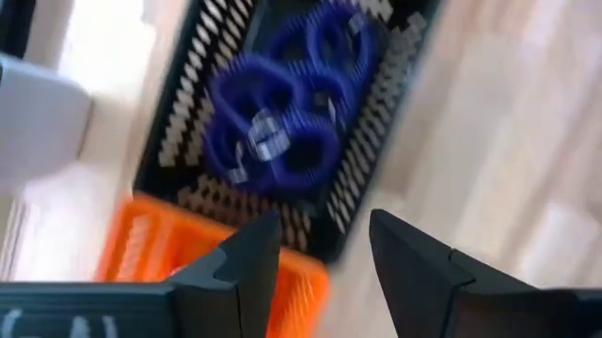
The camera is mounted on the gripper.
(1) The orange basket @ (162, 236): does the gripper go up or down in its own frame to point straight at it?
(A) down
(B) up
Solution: A
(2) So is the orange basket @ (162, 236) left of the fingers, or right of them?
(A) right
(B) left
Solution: B
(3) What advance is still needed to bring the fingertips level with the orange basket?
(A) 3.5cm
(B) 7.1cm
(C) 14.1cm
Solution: B
